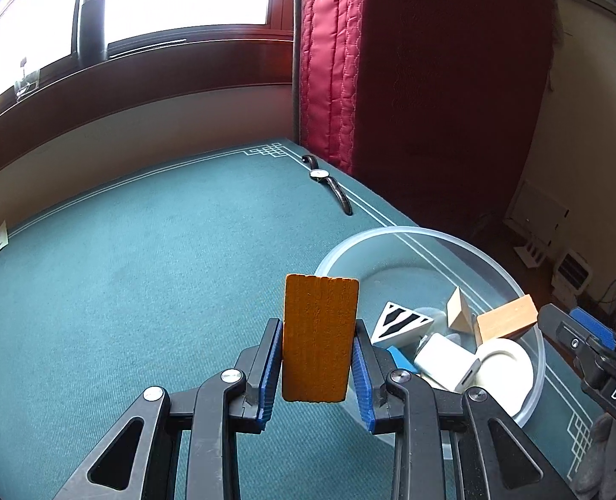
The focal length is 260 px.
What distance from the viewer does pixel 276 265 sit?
26.0 centimetres

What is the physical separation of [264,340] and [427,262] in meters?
0.238

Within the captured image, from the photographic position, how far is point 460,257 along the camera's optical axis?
0.266 m

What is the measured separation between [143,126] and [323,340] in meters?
0.526

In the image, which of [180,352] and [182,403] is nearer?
[182,403]

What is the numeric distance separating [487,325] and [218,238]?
11.38 inches

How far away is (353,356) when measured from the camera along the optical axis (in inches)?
3.97

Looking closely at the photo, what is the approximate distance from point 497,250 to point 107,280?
1.871 metres

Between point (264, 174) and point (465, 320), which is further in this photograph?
point (264, 174)

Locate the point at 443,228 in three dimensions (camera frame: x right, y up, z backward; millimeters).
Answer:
(434, 73, -758)

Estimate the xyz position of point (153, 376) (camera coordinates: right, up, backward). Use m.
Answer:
(-0.119, -0.095, -0.158)

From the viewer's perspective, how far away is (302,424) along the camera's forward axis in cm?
14.8

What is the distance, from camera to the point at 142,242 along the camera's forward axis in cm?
26.7

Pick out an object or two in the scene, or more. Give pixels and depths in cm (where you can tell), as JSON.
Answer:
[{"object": "black-and-white striped wedge", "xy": [403, 322], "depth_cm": 18.1}, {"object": "orange wooden block", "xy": [320, 337], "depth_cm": 10.2}, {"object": "white box", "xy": [443, 360], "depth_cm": 15.5}, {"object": "wristwatch", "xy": [327, 178], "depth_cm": 37.5}, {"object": "dark bottle", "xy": [91, 24]}, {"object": "red quilted curtain", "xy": [398, 75], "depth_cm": 34.9}]

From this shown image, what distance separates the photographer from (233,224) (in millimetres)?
305

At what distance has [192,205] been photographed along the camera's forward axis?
32.9 centimetres

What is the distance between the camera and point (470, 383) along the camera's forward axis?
0.493ft

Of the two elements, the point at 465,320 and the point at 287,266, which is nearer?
the point at 465,320
